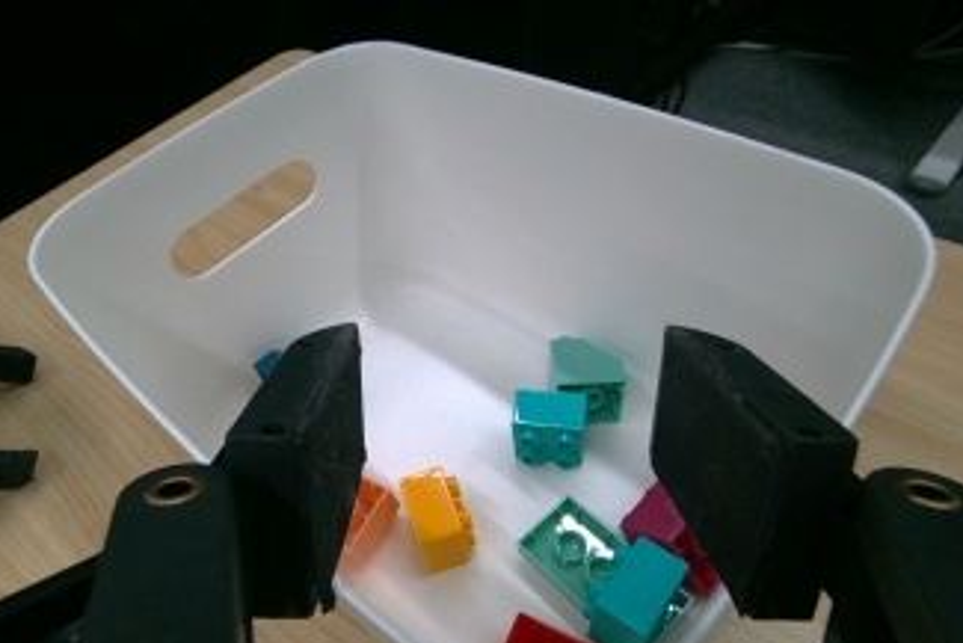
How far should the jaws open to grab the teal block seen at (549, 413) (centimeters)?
3.0cm
